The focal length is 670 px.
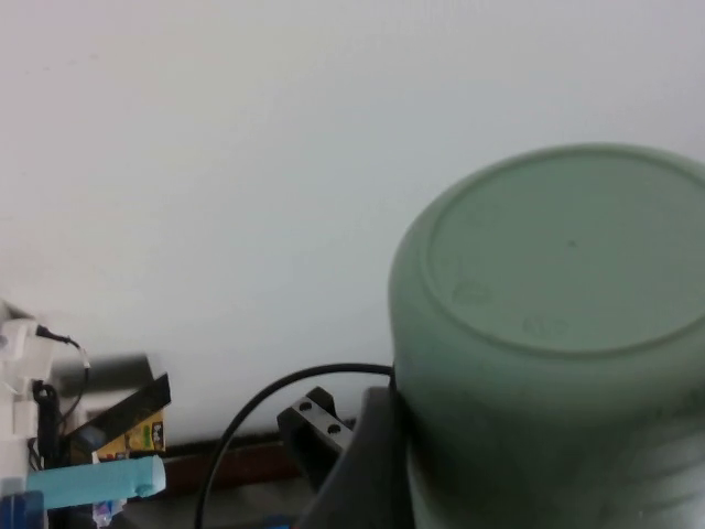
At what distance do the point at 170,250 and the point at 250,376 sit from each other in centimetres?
62.9

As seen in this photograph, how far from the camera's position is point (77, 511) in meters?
1.177

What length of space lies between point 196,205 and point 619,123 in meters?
0.512

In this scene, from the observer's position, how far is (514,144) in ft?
2.625

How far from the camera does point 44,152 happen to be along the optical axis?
65.5cm

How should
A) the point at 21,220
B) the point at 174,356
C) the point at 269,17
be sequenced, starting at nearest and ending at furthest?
the point at 269,17, the point at 21,220, the point at 174,356

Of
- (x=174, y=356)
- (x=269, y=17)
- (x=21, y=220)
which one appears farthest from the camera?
(x=174, y=356)

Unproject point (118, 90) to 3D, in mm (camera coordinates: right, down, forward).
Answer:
(-208, -160, 596)

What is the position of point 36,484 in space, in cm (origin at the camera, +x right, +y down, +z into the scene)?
(-49.1, 32.9, 104.4)

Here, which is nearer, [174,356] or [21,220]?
[21,220]

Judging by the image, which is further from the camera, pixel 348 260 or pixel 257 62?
pixel 348 260

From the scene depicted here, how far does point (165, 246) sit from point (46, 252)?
0.141 m

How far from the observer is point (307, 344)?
1330 mm

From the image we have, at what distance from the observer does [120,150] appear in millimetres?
671

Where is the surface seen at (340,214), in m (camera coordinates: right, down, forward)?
(-0.018, -0.075, 0.870)

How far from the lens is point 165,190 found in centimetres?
75.0

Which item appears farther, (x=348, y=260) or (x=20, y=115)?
(x=348, y=260)

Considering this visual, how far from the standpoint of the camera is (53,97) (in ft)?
1.938

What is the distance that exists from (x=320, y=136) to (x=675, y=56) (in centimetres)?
38.3

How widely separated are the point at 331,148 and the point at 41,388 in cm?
67.0

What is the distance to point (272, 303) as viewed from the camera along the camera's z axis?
3.635 ft

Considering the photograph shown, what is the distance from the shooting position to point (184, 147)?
0.685 meters

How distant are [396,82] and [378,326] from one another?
2.333ft
